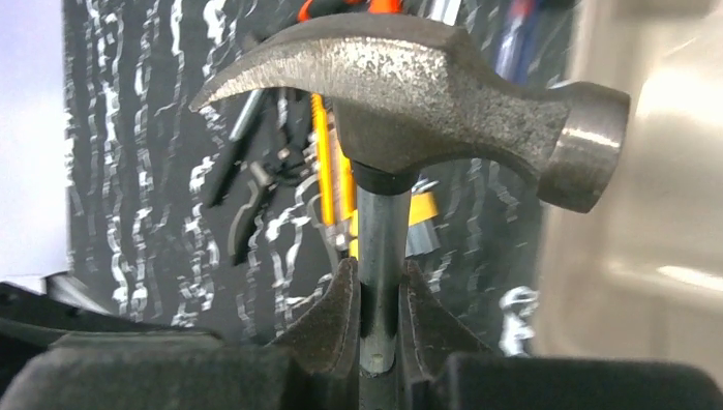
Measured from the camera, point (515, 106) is 7.7 centimetres away.
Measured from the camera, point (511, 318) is 29.4 centimetres away.
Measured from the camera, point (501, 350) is 30.1 centimetres away.
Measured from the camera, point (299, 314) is 39.9 centimetres away.
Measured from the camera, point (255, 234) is 41.4 centimetres away.
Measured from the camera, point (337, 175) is 33.9 centimetres away.
